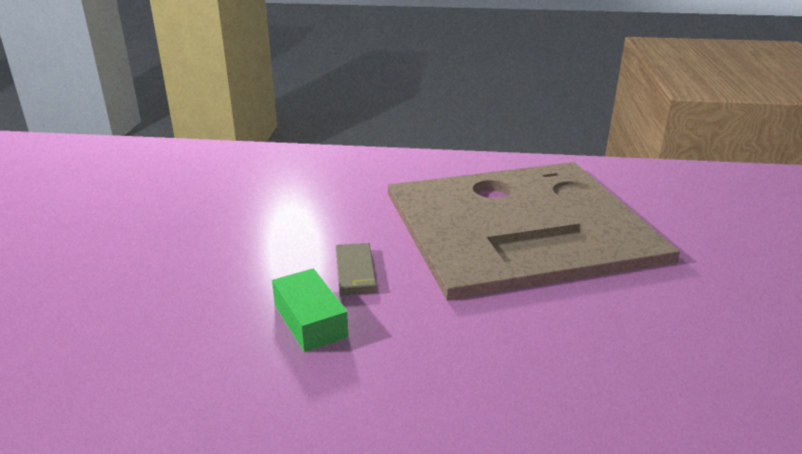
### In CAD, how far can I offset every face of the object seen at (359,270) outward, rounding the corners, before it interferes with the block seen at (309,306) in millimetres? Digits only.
13

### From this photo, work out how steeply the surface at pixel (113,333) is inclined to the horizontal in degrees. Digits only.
0

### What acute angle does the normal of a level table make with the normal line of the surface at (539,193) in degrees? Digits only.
0

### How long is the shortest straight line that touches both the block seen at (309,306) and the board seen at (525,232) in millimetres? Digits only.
75

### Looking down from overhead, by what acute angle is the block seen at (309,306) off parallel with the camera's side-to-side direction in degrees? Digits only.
62

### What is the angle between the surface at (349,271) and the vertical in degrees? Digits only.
90

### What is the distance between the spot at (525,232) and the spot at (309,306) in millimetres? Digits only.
189

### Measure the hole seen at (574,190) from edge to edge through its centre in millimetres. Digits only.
36

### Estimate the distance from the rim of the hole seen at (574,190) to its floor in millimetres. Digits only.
4

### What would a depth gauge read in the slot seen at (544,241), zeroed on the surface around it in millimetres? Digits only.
7

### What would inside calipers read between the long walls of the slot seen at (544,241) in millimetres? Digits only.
36

